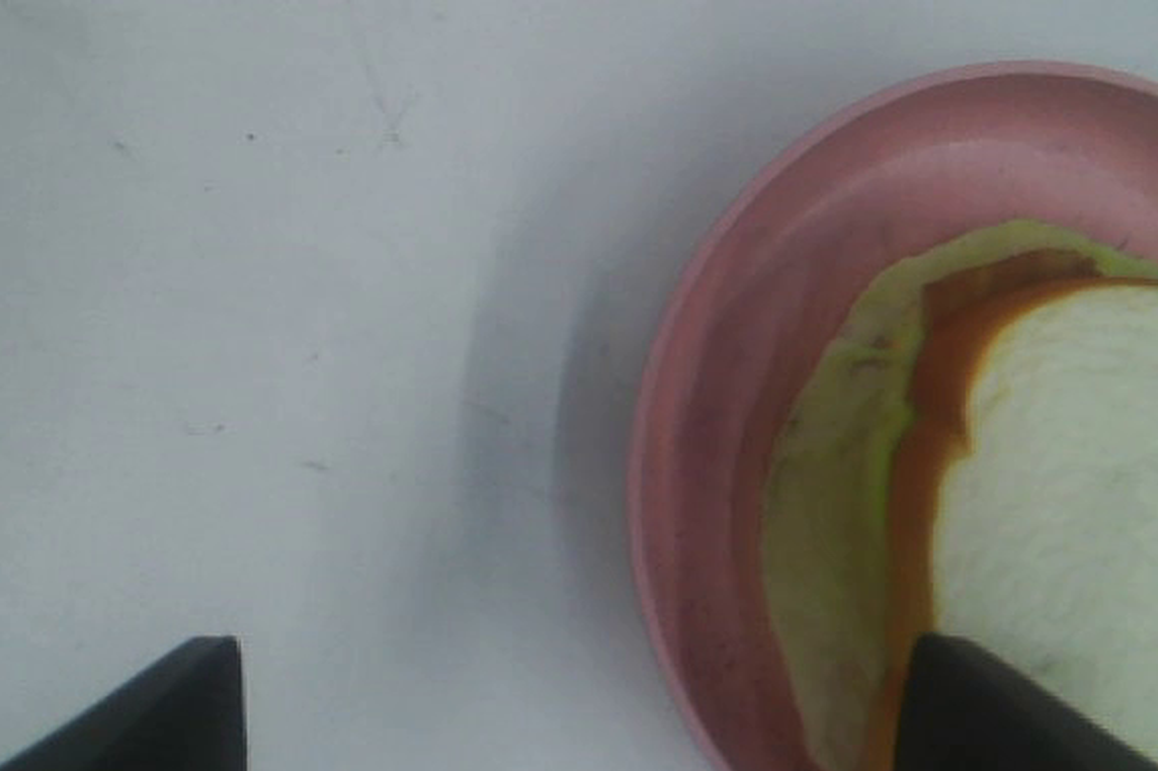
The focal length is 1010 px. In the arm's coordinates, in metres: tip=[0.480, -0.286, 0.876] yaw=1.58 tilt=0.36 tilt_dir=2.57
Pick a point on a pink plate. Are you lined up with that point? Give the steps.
Pink plate: pixel (1100, 152)
Spot straight below the gripper: (459, 538)
Error right in the image ≈ 0.162 m
Error up in the image ≈ 0.097 m
Image right, in the arm's axes = (cos(yaw), sin(yaw)) = (cos(1.58), sin(1.58)) = (-0.009, 1.000)
Image up, in the arm's axes = (-sin(yaw), cos(yaw)) = (-1.000, -0.009)
Move = error right · image right + error up · image up = 0.162 · (-0.009, 1.000) + 0.097 · (-1.000, -0.009) = (-0.098, 0.161) m
New position = tip + move = (0.480, -0.286) + (-0.098, 0.161) = (0.382, -0.125) m
Length of the move = √((-0.098)² + 0.161²) = 0.188 m
Lined up (within 0.02 m)? 0.188 ≥ 0.02, so no
